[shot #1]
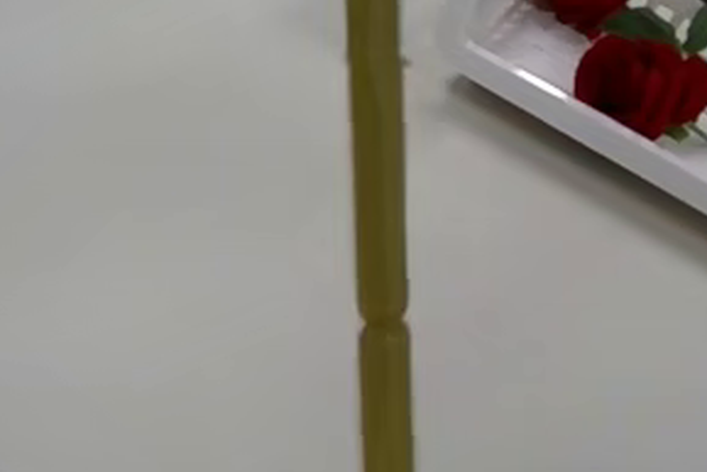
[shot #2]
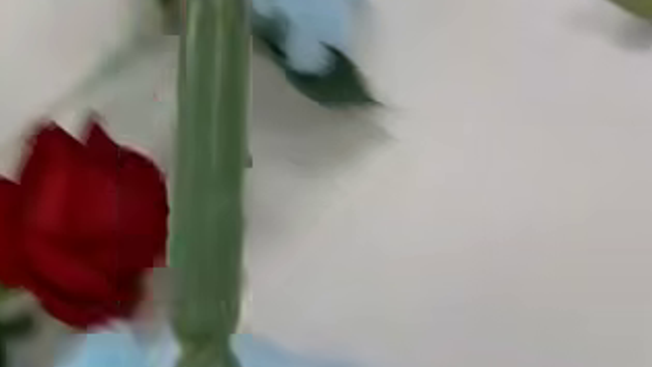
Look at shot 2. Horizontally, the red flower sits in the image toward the left.
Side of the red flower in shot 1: right.
